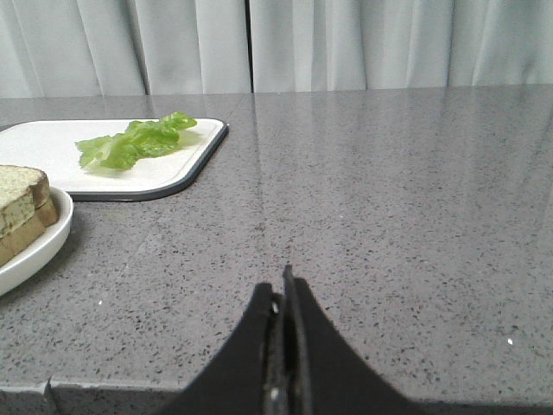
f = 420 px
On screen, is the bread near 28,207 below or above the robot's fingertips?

In the image, the bread near 28,207 is above the robot's fingertips.

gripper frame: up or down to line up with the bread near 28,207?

The gripper should go down.

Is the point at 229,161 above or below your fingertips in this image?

The point at 229,161 appears above the fingertips in the image.

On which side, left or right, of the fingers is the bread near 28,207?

My answer: left.

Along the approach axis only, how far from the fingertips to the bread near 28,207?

Still 0.187 metres.

